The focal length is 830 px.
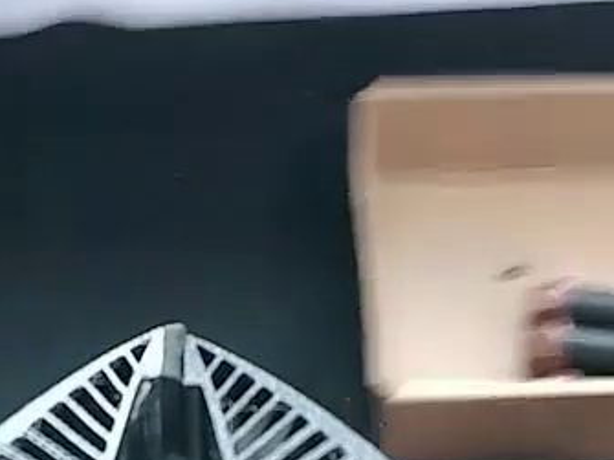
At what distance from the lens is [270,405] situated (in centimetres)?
10.6

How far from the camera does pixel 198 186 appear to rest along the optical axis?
13.54 inches

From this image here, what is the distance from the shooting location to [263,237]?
32.7cm

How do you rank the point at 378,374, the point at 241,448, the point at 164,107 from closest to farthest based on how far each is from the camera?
the point at 241,448, the point at 378,374, the point at 164,107

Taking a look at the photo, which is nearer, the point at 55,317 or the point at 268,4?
the point at 55,317

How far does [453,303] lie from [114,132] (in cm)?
16.5

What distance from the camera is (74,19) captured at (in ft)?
1.397

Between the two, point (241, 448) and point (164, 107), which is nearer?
point (241, 448)

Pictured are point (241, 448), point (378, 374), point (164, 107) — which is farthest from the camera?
point (164, 107)

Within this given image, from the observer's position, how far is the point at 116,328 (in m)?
0.290

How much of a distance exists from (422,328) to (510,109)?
103mm

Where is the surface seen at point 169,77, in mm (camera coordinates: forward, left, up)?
(396, 66, 73)

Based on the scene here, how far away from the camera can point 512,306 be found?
0.309 metres

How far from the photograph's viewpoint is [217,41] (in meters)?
0.420

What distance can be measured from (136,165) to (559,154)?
0.585 ft

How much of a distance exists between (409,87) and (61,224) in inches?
5.83

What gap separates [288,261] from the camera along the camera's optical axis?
32.0 centimetres

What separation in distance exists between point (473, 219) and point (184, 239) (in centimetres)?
11.5

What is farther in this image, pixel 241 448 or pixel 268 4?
pixel 268 4

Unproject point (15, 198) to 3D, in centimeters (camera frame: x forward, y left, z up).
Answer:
(33.1, 11.8, 1.3)

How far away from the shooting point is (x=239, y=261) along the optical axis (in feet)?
1.042

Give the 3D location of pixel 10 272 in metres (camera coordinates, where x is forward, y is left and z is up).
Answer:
(0.304, 0.110, -0.016)

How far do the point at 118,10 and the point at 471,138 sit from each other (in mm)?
207
